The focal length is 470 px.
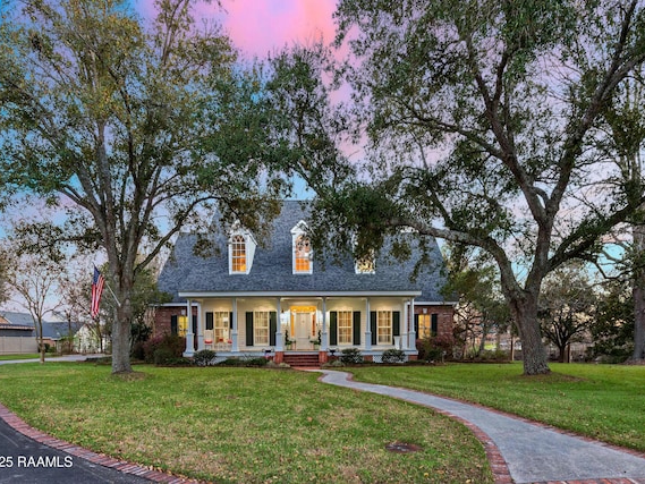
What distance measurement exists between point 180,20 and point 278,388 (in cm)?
1180

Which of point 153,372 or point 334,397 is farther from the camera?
point 153,372

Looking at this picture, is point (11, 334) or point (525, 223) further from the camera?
point (11, 334)

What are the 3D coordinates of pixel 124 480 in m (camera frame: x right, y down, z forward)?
(-2.07, 2.49, 4.92)

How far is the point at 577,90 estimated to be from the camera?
502 inches

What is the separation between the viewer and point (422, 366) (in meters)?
20.1

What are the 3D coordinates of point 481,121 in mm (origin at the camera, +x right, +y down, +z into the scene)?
(4862, -3678, 14121)

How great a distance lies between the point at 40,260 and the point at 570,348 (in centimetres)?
3182

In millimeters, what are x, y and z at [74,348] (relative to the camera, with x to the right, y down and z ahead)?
(-20092, 8635, 38221)

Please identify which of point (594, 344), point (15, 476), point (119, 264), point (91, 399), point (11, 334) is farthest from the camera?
point (11, 334)

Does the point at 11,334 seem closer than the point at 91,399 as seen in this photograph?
No

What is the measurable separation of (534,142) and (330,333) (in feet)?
44.5

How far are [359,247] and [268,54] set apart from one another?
251 inches

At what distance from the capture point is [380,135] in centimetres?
1411

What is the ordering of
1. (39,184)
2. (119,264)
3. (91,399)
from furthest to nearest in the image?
(119,264), (39,184), (91,399)

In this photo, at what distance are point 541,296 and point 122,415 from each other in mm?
22171

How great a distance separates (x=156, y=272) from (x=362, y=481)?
127 feet

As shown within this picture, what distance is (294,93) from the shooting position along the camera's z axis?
44.5ft

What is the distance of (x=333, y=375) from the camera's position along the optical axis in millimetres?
16104

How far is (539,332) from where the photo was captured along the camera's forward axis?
13720mm

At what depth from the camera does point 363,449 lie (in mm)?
5848

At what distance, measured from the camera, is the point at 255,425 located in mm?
7228

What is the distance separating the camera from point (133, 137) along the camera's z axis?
1359cm
